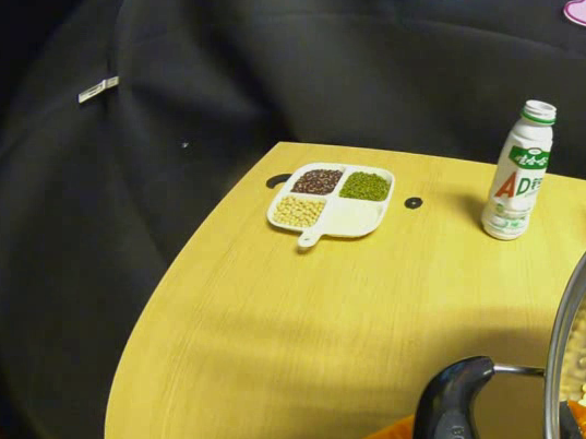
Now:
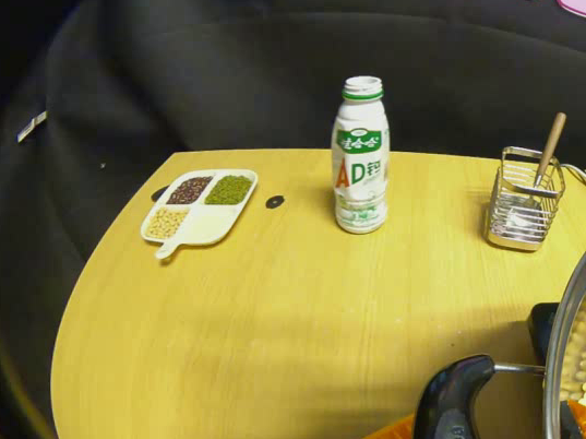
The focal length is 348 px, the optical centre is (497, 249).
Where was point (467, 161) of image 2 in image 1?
[574, 181]
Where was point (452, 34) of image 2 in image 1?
[568, 64]
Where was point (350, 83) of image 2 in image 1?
[530, 106]
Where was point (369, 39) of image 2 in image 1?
[492, 57]
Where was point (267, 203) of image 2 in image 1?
[406, 203]
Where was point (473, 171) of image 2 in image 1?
[582, 192]
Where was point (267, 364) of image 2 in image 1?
[442, 354]
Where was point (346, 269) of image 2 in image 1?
[500, 270]
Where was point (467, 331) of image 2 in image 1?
out of view
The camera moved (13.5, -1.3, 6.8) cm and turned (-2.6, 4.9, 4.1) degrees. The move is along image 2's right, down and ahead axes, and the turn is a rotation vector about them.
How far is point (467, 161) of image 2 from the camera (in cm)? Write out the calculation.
In image 1: (574, 181)
Lens distortion: too large to triangulate
Estimated depth ~ 59.5 cm
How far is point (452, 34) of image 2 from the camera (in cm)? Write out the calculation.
In image 1: (568, 64)
Lens distortion: too large to triangulate
Estimated depth ~ 49.2 cm
